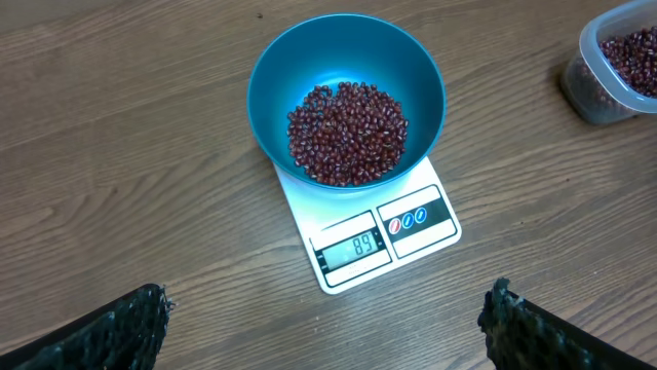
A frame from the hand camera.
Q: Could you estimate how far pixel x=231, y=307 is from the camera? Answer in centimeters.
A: It's 32.9cm away.
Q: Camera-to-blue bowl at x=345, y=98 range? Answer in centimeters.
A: It's about 34.4cm away.
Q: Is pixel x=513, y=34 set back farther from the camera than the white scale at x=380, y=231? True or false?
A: True.
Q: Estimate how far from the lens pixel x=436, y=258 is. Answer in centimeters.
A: Looks like 34.3cm.
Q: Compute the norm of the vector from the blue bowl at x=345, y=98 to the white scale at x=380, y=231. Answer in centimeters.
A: 14.0cm or so.
